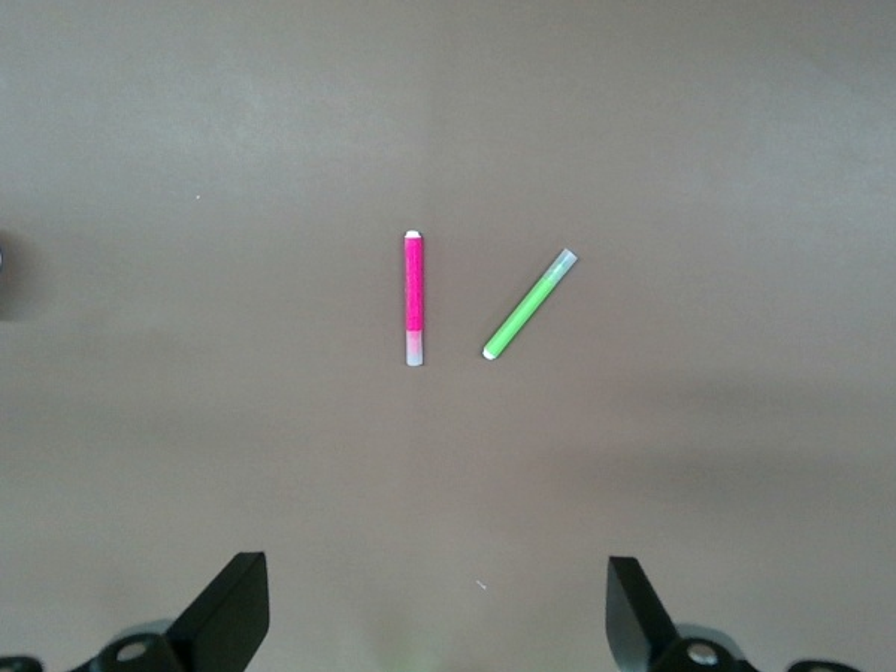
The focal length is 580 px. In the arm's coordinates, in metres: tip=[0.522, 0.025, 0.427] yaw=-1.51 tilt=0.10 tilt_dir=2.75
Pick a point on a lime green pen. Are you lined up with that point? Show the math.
Lime green pen: at (556, 272)
Spot straight below the gripper: (484, 333)
Error right in the image ≈ 0.070 m
Error up in the image ≈ 0.062 m
Image right, in the arm's axes = (cos(yaw), sin(yaw)) = (cos(-1.51), sin(-1.51)) = (0.061, -0.998)
Image up, in the arm's axes = (-sin(yaw), cos(yaw)) = (0.998, 0.061)
Move = error right · image right + error up · image up = 0.070 · (0.061, -0.998) + 0.062 · (0.998, 0.061) = (0.066, -0.066) m
Target = tip + move = (0.522, 0.025) + (0.066, -0.066) = (0.588, -0.041) m
Length of the move = √(0.066² + (-0.066)²) = 0.093 m
Lined up (within 0.02 m)? 0.093 ≥ 0.02, so no
